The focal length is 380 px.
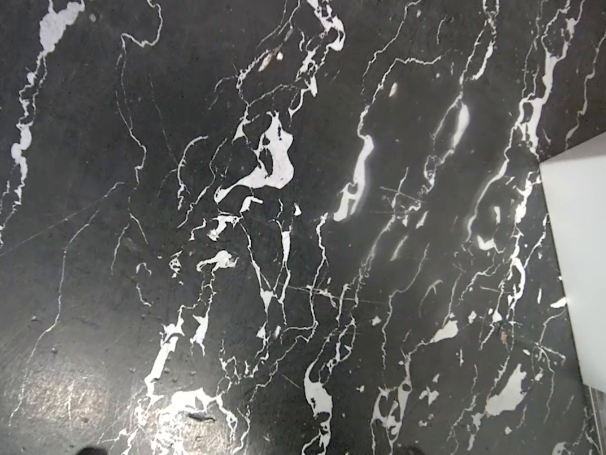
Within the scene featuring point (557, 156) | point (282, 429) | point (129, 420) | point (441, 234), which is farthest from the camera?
point (557, 156)

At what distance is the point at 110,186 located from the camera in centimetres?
19.0

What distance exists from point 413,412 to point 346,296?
9.4 centimetres

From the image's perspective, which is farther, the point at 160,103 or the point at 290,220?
the point at 290,220

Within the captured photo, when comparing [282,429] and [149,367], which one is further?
[282,429]

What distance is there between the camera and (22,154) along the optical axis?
17.4 centimetres

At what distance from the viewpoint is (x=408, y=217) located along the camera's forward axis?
0.258 meters

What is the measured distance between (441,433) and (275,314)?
5.95 inches

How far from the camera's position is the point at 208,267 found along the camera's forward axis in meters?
0.209

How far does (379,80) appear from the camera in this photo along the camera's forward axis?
24.7 centimetres

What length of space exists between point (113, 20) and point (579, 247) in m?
0.323

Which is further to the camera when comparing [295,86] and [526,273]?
[526,273]

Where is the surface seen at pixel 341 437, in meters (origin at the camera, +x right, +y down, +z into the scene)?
(0.024, 0.129, 0.244)

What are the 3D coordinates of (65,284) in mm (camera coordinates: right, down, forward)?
(-124, 28, 182)

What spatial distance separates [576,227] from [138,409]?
0.306 metres

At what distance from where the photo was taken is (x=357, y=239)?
0.801 ft

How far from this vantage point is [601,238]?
10.80 inches

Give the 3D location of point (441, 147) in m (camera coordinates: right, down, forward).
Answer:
(0.088, -0.048, 0.265)

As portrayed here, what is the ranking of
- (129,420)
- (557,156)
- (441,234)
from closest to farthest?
1. (129,420)
2. (441,234)
3. (557,156)

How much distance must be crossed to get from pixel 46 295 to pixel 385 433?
225 mm

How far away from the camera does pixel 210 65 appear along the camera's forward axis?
0.682 feet

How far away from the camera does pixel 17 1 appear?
0.567ft

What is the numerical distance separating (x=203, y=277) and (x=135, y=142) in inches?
3.03
